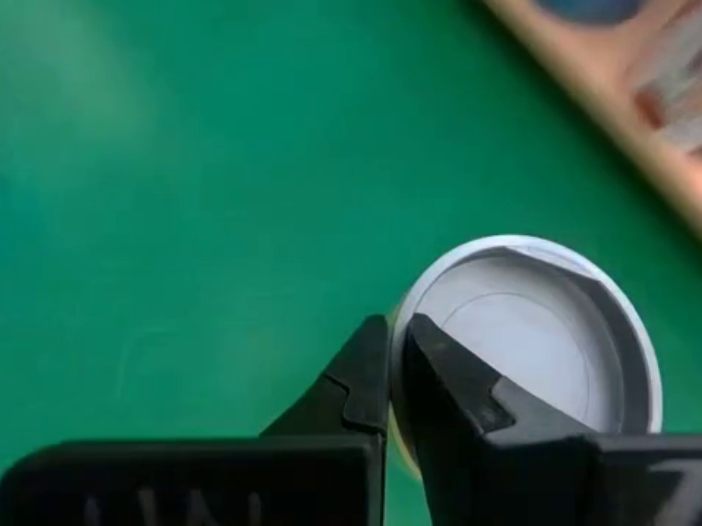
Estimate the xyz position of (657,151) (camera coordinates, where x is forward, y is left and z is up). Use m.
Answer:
(0.207, -0.135, 0.049)

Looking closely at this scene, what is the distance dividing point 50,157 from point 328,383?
0.885 ft

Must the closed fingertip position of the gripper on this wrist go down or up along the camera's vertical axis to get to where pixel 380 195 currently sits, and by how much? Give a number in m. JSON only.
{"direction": "up", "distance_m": 0.055}

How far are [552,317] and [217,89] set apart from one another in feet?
0.756

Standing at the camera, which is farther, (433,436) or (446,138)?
(446,138)

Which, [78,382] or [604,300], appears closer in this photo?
[604,300]

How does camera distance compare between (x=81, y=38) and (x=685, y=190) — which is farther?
(x=81, y=38)

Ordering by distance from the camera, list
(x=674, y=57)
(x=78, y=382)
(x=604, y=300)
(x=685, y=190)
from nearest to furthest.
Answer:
(x=604, y=300) → (x=674, y=57) → (x=685, y=190) → (x=78, y=382)

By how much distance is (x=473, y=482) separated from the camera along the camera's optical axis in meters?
0.064

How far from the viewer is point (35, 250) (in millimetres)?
258

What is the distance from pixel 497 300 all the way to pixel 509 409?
0.060m

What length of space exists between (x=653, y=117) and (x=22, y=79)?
33.7cm

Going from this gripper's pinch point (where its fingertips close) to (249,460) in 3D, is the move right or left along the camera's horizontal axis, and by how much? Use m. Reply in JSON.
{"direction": "left", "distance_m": 0.020}

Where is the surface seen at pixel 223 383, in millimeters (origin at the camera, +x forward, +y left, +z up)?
(236, 62, -59)

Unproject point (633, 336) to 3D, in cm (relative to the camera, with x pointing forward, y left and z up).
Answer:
(11.9, -7.2, -1.9)

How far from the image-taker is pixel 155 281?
0.821 feet

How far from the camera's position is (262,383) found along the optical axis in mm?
235

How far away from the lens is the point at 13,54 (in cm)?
29.0

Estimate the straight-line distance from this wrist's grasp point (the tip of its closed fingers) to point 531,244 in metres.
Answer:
0.041

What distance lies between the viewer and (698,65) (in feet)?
0.563

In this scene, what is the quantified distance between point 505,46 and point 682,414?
0.706 feet

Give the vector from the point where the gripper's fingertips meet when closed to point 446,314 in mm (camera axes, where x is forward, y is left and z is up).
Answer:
(11, -11, 6)

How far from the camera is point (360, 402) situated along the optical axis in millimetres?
67

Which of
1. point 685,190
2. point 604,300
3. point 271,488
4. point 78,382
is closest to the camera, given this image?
point 271,488

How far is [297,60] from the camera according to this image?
0.279 metres

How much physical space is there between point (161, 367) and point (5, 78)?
0.661 ft

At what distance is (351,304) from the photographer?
0.243 metres
